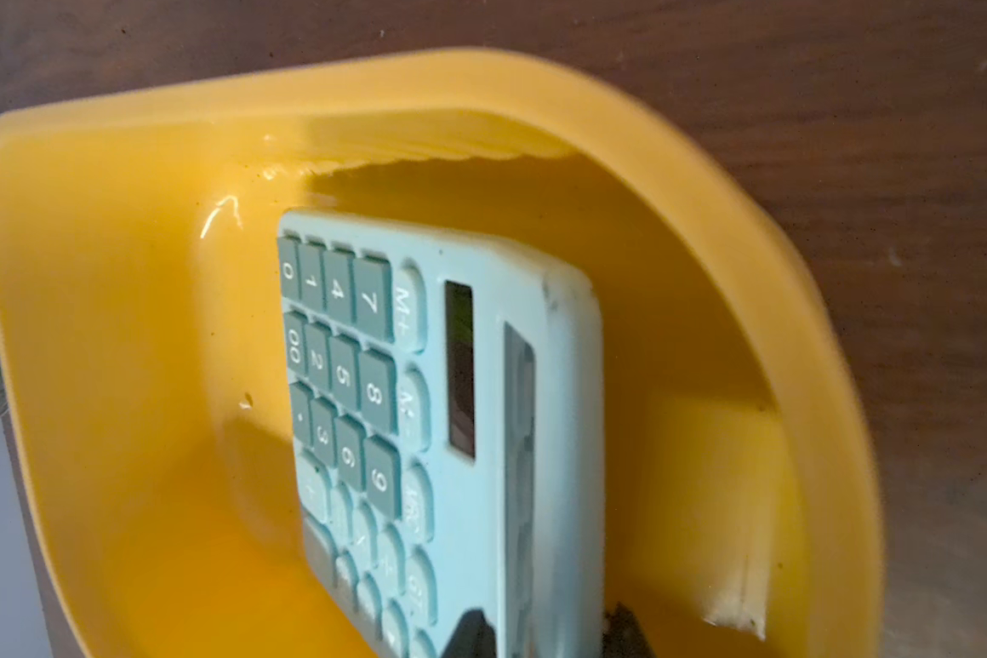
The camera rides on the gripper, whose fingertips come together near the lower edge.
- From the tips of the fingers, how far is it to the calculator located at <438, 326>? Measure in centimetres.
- approx. 5.6 cm
